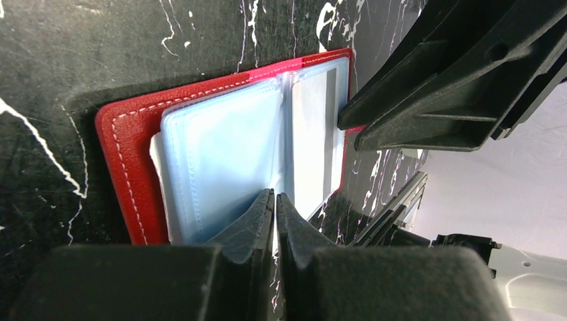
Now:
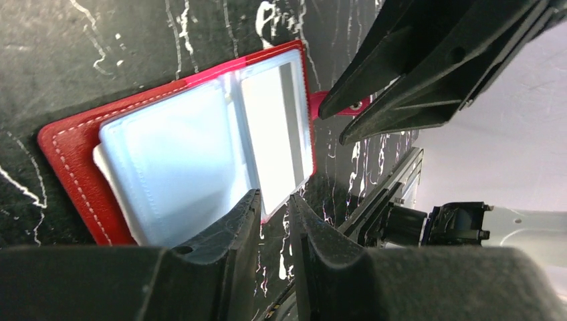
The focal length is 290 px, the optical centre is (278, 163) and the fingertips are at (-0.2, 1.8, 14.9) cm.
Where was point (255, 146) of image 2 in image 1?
[295, 153]
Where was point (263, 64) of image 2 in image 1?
[316, 68]
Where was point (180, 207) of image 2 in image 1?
[220, 212]
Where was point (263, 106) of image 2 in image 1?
[309, 113]
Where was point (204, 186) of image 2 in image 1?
[243, 191]
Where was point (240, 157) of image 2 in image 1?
[280, 164]
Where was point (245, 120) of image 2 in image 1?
[291, 126]
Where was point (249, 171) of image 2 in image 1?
[285, 179]
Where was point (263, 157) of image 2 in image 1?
[300, 165]
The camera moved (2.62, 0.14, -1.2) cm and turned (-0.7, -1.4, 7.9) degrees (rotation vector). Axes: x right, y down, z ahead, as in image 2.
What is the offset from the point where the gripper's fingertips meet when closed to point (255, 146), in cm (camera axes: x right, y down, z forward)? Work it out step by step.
Match in image 1: (295, 153)
Lens distortion: small
Without the rotation = (295, 153) rotated by (0.7, 1.4, -7.9) degrees = (300, 147)
Shift in x = 300 − 255 = 45 px
Pixels from centre = 300 − 278 = 22 px
Depth = (focal length × move right − pixels from centre × move ahead) ÷ shift = (290 × 2.62 − 22 × (-1.2)) ÷ 45 = (759.8 − (-26.4)) ÷ 45 = 786.2 ÷ 45 = 17.5 cm
Right of the camera = (x − centre x) × depth ÷ focal length = (255 − 278) × 17.5 ÷ 290 = -1.4 cm
Down from the camera = (y − centre y) × depth ÷ focal length = (146 − 163) × 17.5 ÷ 290 = -1.0 cm
Offset = (right, down, depth) − fingertips = (-1.4, -1.0, 17.5) − (-0.2, 1.8, 14.9) = (-1.2, -2.8, 2.6) cm
Would the fingertips close on that exact spot? no
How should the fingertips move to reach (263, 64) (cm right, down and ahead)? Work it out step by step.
Match in image 1: (316, 68)
Lens distortion: small
Without the rotation = (316, 68) rotated by (0.7, 1.4, -7.9) degrees = (310, 59)
Shift in x = 310 − 263 = 47 px
Pixels from centre = 310 − 278 = 32 px
Depth = (focal length × move right − pixels from centre × move ahead) ÷ shift = (290 × 2.62 − 32 × (-1.2)) ÷ 47 = (759.8 − (-38.4)) ÷ 47 = 798.2 ÷ 47 = 17.0 cm
Right of the camera = (x − centre x) × depth ÷ focal length = (263 − 278) × 17.0 ÷ 290 = -0.9 cm
Down from the camera = (y − centre y) × depth ÷ focal length = (64 − 163) × 17.0 ÷ 290 = -5.8 cm
Offset = (right, down, depth) − fingertips = (-0.9, -5.8, 17.0) − (-0.2, 1.8, 14.9) = (-0.7, -7.6, 2.1) cm
Would the fingertips close on that exact spot? no
